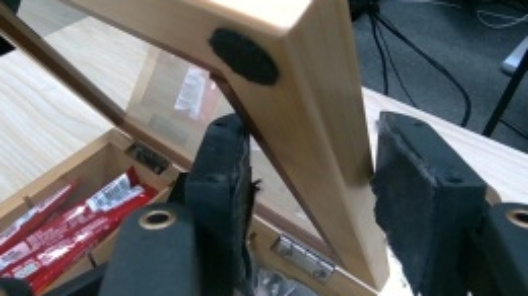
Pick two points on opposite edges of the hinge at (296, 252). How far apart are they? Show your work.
Physical span ≈ 3.6 cm
Edge pixels: (278, 241), (329, 274)
Span in pixels = √((329 - 278)² + (274 - 241)²) = 61 px
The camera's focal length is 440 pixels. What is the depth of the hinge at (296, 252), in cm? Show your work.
Depth = focal length · physical span / span in pixels = 440 · 3.6 / 61 = 26.0 cm
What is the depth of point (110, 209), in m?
0.296
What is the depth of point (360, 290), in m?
0.244
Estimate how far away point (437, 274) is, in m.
0.076
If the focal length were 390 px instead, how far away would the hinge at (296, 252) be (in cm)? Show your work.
Depth = focal length · physical span / span in pixels = 390 · 3.6 / 61 = 23.0 cm
